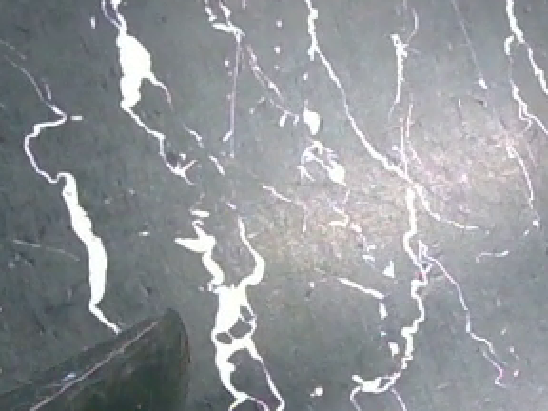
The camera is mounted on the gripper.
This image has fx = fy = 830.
* **estimated depth of the spot at pixel x=269, y=170:** 0.316 m.
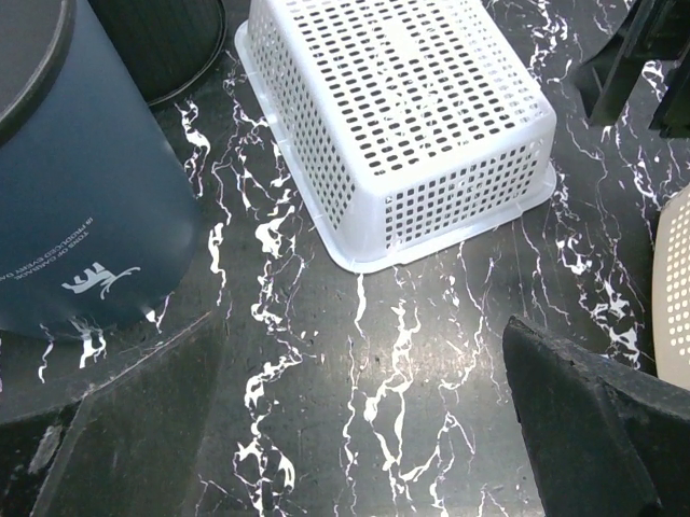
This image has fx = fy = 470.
* **estimated depth of the spot at pixel x=224, y=290:** 0.453 m.
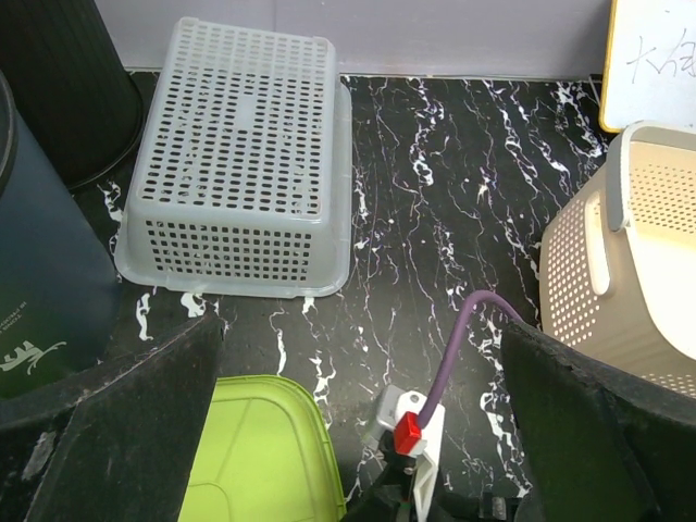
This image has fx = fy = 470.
* **estimated depth of the spot at pixel x=555, y=95:** 0.766 m.
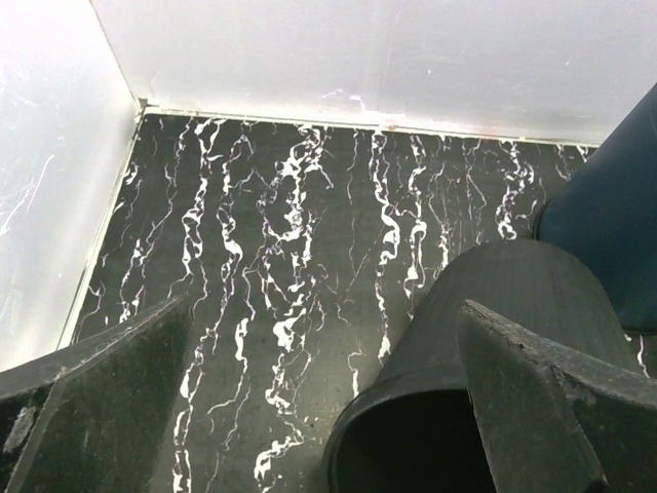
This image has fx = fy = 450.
* **estimated depth of the spot at pixel x=90, y=296:** 0.559 m.
